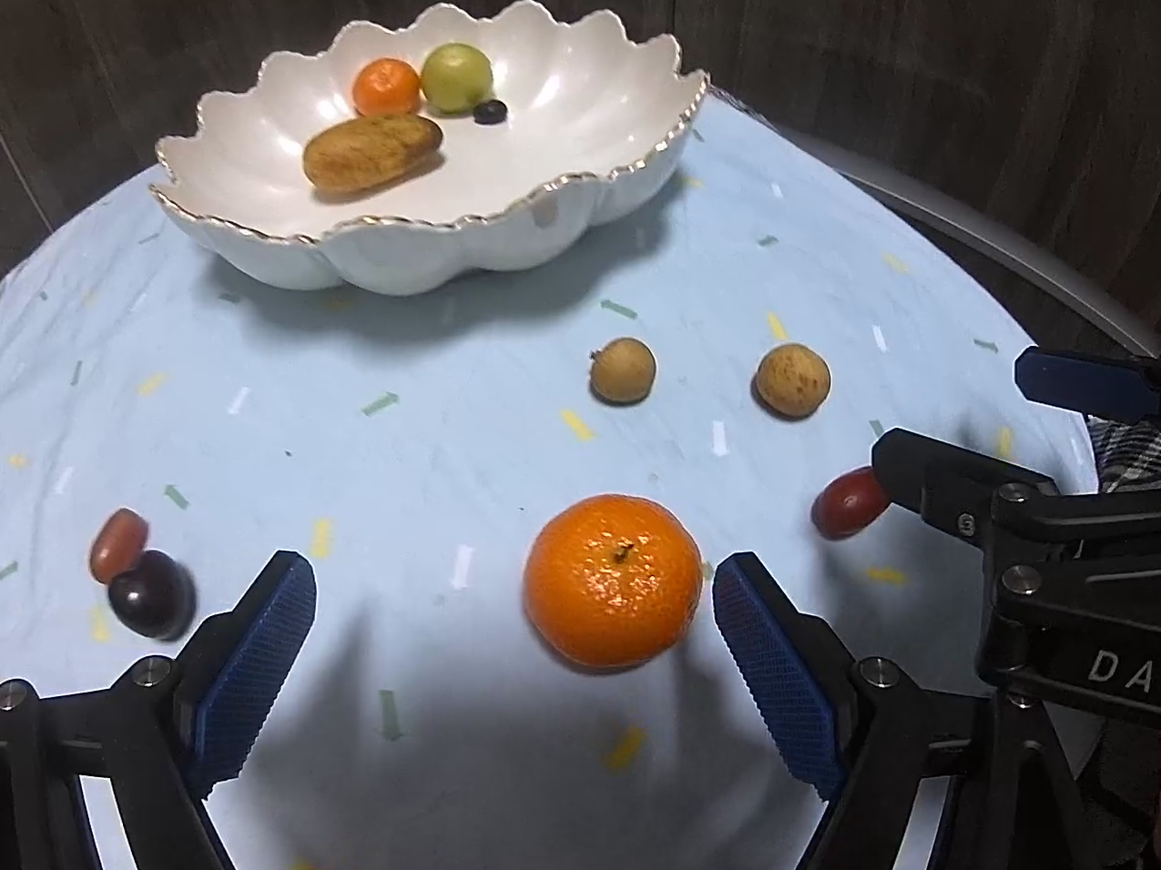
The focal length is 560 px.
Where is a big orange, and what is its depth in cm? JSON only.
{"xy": [612, 579], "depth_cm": 12.7}
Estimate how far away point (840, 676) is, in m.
0.067
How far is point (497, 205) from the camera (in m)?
0.268
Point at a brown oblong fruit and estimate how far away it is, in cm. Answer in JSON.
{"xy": [373, 150], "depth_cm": 26.2}
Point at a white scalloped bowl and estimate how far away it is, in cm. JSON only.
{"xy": [593, 150], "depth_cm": 29.0}
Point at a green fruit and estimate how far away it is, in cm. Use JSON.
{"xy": [457, 76], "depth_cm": 30.8}
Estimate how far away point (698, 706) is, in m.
0.134
